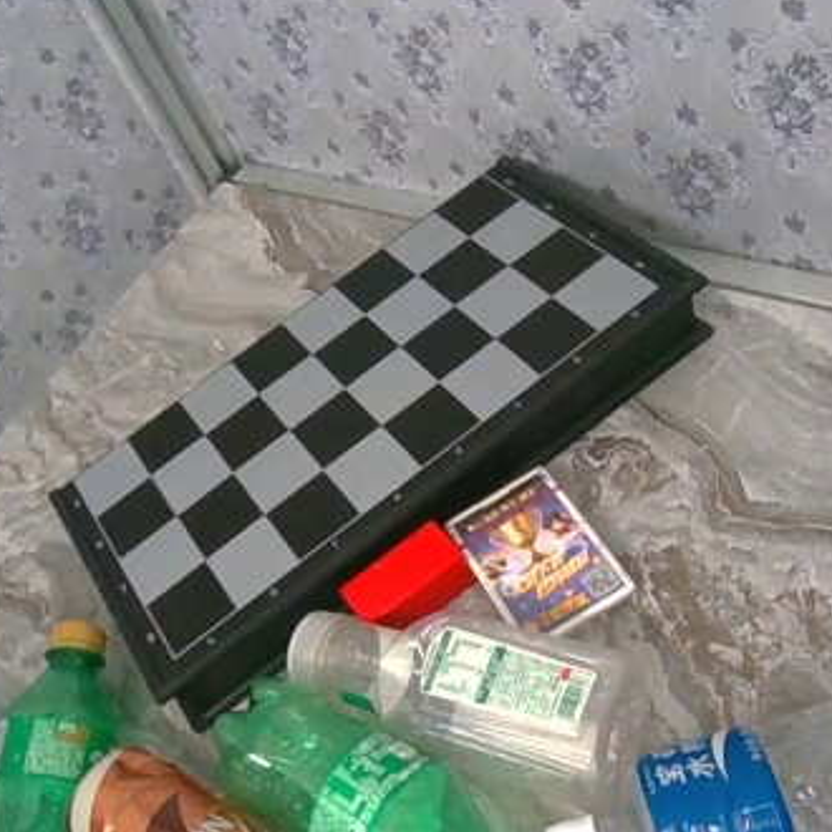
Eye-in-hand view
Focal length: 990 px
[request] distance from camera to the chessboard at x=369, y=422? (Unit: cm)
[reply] 54.0
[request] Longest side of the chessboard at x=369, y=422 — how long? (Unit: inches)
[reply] 13.9
